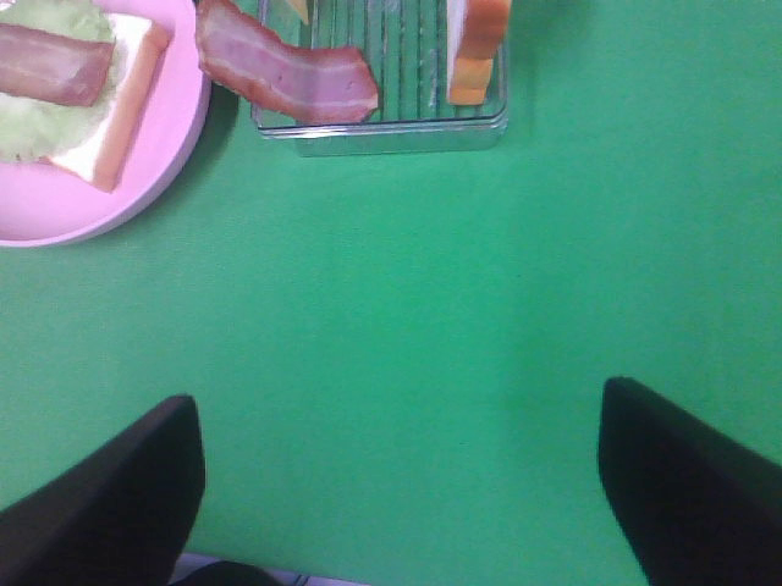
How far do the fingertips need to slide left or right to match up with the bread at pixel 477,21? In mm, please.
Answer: 39 right
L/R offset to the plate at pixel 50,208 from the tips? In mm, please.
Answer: 204 left
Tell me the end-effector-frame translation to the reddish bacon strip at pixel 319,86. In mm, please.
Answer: 35 left, then 47 up, then 262 forward
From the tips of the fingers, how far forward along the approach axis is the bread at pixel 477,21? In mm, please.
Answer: 170
